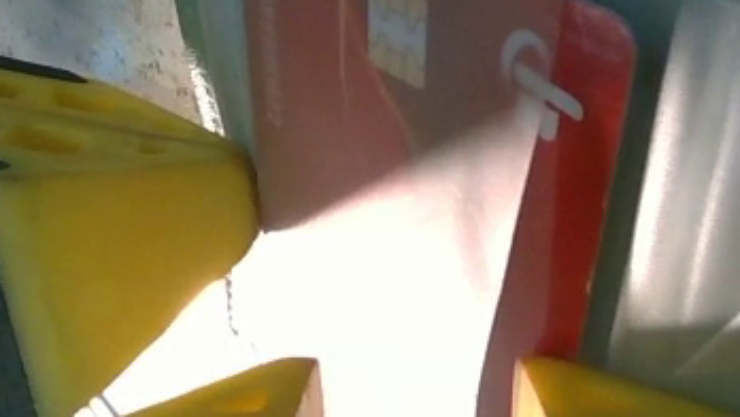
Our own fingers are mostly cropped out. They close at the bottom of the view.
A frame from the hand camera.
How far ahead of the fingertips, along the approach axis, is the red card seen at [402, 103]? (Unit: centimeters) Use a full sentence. The gripper's remaining advance to be level with the red card seen at [402, 103] is 1.5 cm.
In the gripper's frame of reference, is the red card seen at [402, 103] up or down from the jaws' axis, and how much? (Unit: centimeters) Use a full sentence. In the tool frame, the up-or-down offset from the tool line to the red card seen at [402, 103] is 2.9 cm up.
